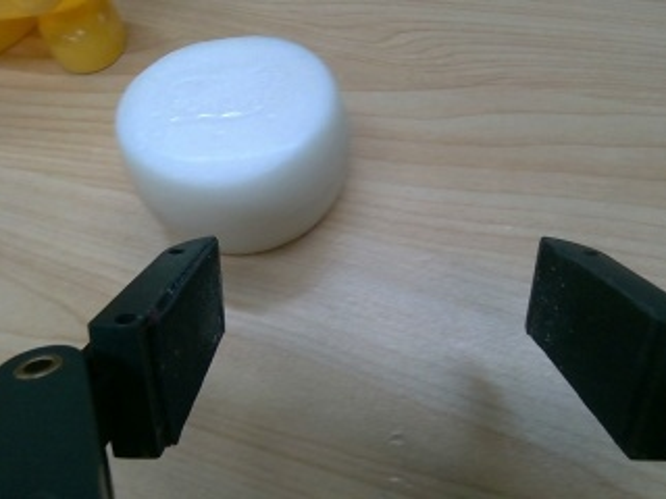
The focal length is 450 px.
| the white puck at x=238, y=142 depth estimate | 116 millimeters. |
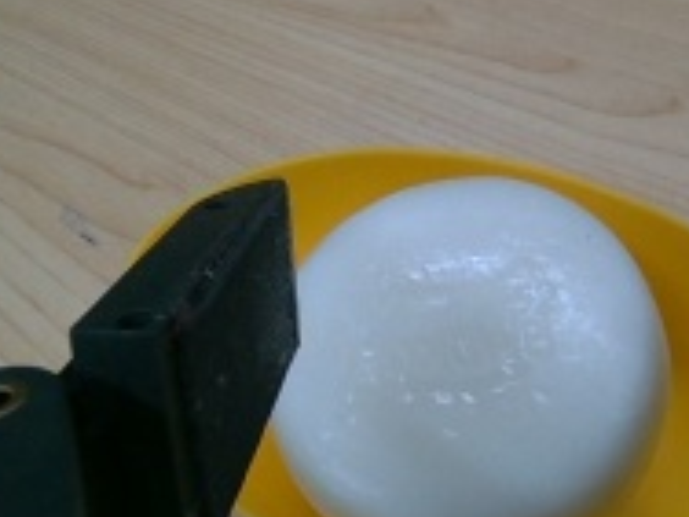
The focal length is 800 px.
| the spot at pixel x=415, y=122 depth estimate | 229 millimeters. |
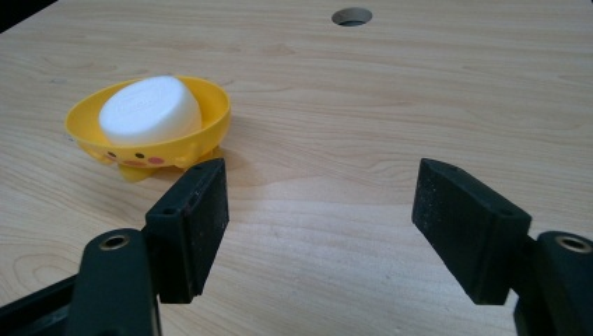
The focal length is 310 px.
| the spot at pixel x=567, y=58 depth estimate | 279 millimeters. |
